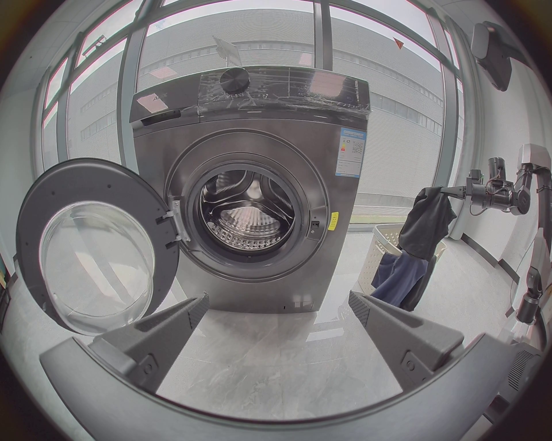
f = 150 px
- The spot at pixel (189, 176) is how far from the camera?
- 33.6 cm.
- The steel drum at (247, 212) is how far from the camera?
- 70.1 cm.
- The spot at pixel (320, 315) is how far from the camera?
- 60.4 cm.
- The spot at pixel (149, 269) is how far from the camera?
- 30.6 cm.
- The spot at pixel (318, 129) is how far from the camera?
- 28.3 cm.
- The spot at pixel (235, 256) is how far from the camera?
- 48.8 cm.
